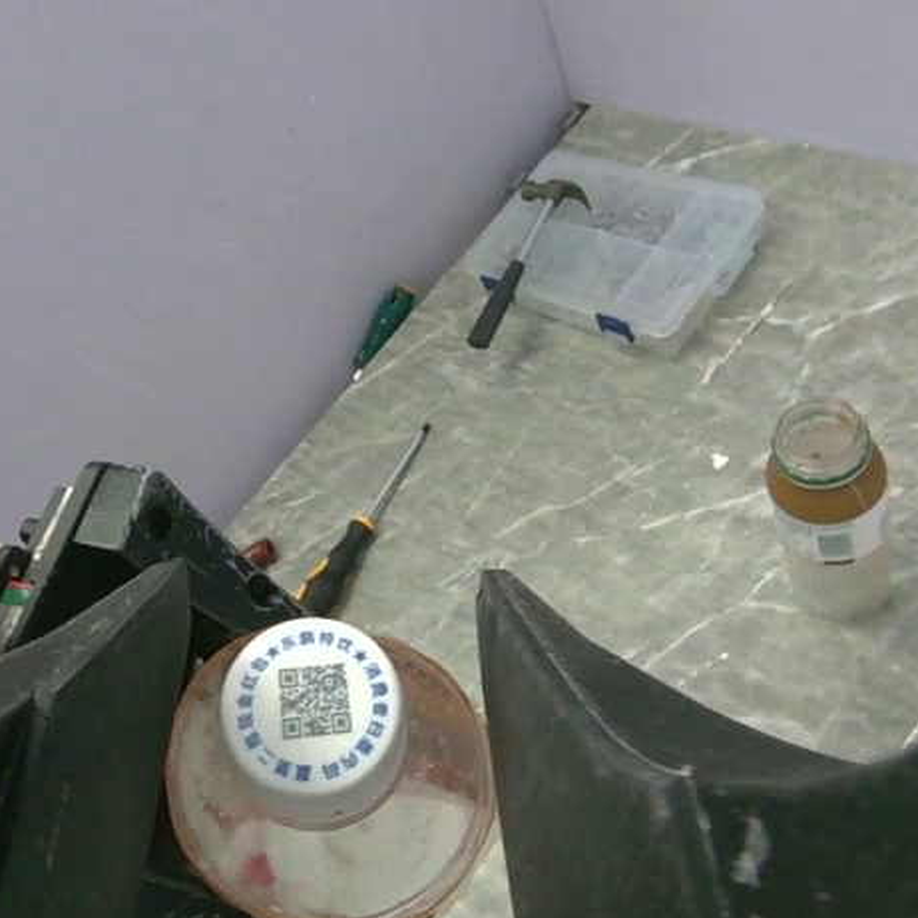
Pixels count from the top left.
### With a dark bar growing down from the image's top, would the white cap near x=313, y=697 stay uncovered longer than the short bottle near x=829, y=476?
yes

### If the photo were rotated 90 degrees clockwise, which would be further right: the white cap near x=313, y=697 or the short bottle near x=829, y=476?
the short bottle

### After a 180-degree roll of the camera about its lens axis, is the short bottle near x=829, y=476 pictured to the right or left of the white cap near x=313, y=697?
left

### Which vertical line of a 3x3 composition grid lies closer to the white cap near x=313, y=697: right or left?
left

